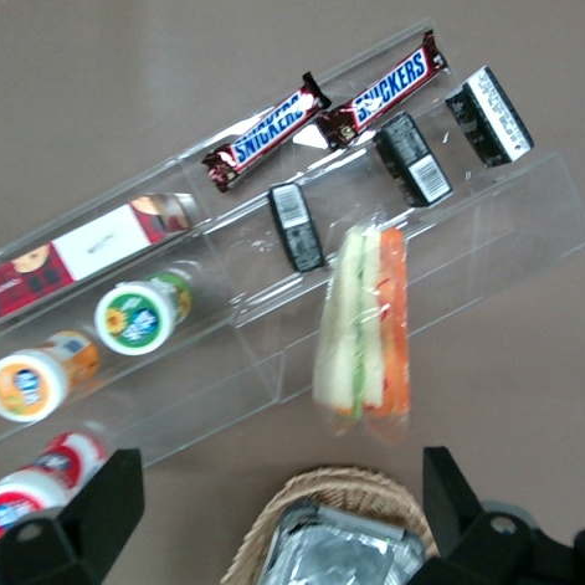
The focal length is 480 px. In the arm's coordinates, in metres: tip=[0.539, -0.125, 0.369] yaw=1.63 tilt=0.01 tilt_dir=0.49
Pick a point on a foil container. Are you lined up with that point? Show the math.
Foil container: pixel (343, 547)
Spot straight below the gripper: (309, 290)
Gap right in the picture ≈ 0.032 m
Gap up in the picture ≈ -0.263 m
Picture right, in the arm's axes = (cos(yaw), sin(yaw)) = (cos(1.63), sin(1.63)) = (-0.059, 0.998)
Picture up, in the arm's axes = (-sin(yaw), cos(yaw)) = (-0.998, -0.059)
Move = gap right × picture right + gap up × picture up = 0.032 × (-0.059, 0.998) + (-0.263) × (-0.998, -0.059) = (0.261, 0.047) m
Target = tip + move = (0.539, -0.125) + (0.261, 0.047) = (0.800, -0.078) m
Length of the move = √(0.261² + 0.047²) = 0.265 m
Lined up (within 0.02 m)? 0.265 ≥ 0.02, so no
